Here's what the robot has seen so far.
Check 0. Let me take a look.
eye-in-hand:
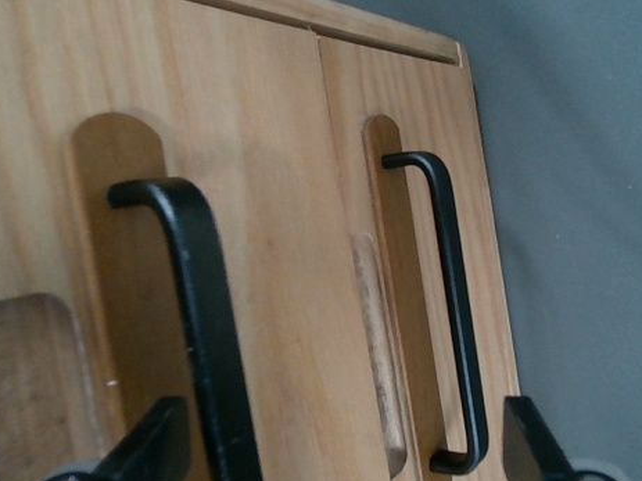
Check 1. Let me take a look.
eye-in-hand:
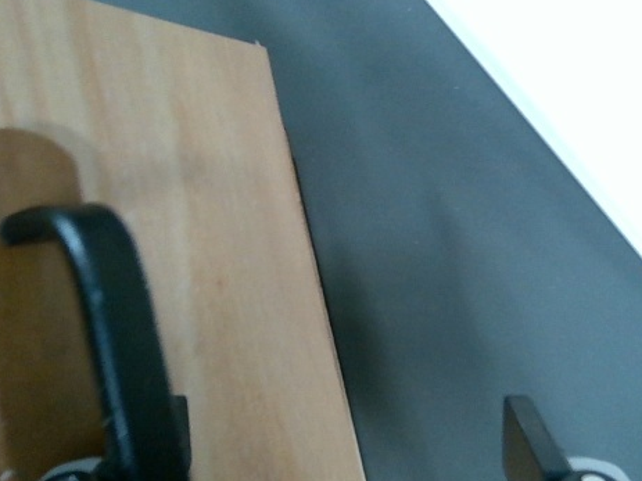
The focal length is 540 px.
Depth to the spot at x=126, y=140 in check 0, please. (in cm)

About 17.1 centimetres.

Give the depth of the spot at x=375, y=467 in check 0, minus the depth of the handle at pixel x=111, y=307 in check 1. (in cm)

13.9 centimetres.

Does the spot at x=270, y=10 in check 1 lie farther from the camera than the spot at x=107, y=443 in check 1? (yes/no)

Yes.

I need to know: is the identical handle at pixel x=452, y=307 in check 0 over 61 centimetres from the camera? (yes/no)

No.

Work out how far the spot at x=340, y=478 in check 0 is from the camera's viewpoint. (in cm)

About 22.9 centimetres.

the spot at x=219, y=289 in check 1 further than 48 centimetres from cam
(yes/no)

No.

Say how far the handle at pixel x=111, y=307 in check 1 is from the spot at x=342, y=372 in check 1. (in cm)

About 34.1 centimetres.

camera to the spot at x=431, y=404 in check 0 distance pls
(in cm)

About 28.2 centimetres.

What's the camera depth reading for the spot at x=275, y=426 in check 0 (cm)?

About 20.6 centimetres.

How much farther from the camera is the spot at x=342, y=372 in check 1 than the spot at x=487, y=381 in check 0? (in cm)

9.1 centimetres.

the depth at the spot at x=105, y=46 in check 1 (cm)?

About 18.5 centimetres.

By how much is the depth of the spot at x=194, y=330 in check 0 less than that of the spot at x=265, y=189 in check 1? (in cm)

8.5 centimetres.

